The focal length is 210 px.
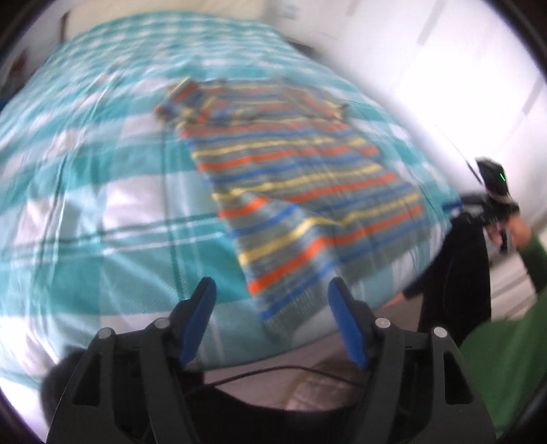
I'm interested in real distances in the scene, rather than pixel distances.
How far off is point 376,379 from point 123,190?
0.861 ft

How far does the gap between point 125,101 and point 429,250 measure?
61.5 cm

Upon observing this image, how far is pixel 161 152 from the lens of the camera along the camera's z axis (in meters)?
0.241

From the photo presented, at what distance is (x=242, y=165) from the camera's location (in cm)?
25.4

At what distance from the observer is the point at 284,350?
15.7cm

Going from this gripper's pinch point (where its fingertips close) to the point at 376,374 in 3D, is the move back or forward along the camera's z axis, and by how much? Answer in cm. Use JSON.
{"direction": "back", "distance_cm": 8.4}

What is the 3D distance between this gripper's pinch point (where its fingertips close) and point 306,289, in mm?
73

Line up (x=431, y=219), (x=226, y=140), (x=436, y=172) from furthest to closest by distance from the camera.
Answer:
(x=436, y=172), (x=431, y=219), (x=226, y=140)

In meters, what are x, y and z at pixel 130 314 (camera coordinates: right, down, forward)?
(-0.116, 0.074, 0.135)

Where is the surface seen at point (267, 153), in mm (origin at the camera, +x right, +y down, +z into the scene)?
(-4, -98, 278)

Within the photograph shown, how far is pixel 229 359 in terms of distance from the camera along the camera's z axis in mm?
142

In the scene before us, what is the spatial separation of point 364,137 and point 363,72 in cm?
139.1

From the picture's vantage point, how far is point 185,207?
205 mm

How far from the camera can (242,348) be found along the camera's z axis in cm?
14.9

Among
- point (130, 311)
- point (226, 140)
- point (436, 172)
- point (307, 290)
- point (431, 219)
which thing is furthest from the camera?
point (436, 172)

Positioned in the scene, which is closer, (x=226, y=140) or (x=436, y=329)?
(x=436, y=329)

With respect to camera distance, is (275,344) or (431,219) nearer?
(275,344)

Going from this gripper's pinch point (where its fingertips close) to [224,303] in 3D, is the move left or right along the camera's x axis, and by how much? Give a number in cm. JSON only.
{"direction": "left", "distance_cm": 3.8}

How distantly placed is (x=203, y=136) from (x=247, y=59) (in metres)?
0.464

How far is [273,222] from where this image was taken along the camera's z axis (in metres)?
0.220

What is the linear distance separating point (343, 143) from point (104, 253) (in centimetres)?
39.6

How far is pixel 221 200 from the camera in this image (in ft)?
0.716

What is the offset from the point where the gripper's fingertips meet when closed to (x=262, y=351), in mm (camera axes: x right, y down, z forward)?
(-7, 69, 21)

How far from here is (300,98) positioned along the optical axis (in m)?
0.416

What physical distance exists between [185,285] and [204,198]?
0.314ft

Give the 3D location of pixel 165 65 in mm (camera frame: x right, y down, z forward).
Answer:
(-300, -459, 415)

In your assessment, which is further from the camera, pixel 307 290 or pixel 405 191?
pixel 405 191
